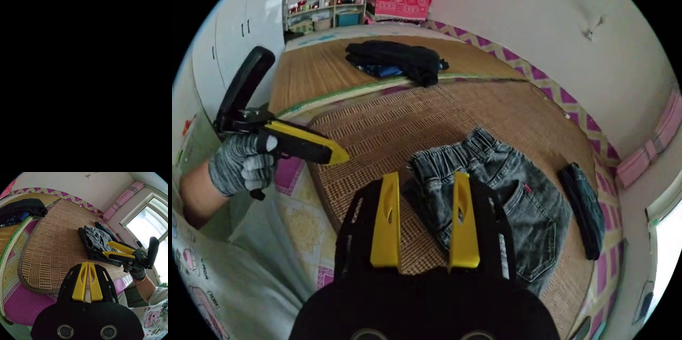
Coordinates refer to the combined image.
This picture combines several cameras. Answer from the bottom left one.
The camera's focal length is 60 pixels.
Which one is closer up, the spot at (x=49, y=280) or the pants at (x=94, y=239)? Between the spot at (x=49, y=280) and the pants at (x=94, y=239), the one closer to the camera is the spot at (x=49, y=280).
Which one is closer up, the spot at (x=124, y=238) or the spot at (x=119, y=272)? Between the spot at (x=124, y=238) and the spot at (x=119, y=272), the one closer to the camera is the spot at (x=119, y=272).
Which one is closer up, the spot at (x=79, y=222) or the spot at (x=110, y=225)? Between the spot at (x=79, y=222) and the spot at (x=110, y=225), the one closer to the camera is the spot at (x=79, y=222).
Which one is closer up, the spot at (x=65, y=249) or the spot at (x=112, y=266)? Between the spot at (x=65, y=249) and the spot at (x=112, y=266), the one closer to the camera is the spot at (x=65, y=249).
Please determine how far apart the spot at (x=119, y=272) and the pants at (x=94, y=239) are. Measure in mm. Between the spot at (x=119, y=272) and the pants at (x=94, y=239), the distance is 307 mm.
